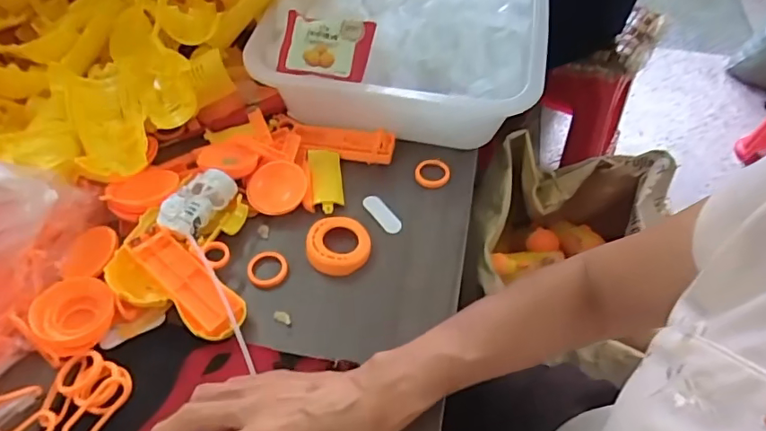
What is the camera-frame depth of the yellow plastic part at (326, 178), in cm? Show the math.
Edges: (322, 149), (330, 214)
Actual size across the view ≈ 6.4 cm
Size in the image = √((330 − 322)² + (214 − 149)²) = 65 px
Focal length ≈ 520 px
Distance = focal length × actual size ÷ size in the image = 520 × 6.4 ÷ 65 = 51.2 cm
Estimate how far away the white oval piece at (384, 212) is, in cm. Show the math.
Edges: (366, 196), (398, 232)
Actual size across the view ≈ 4.7 cm
Size in the image = √((398 − 366)² + (232 − 196)²) = 48 px
Distance = focal length × actual size ÷ size in the image = 520 × 4.7 ÷ 48 = 50.9 cm
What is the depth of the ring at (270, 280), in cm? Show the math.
Edges: (246, 269), (288, 269)
Actual size across the view ≈ 3.7 cm
Size in the image = 288 − 246 = 42 px
Distance = focal length × actual size ÷ size in the image = 520 × 3.7 ÷ 42 = 45.8 cm
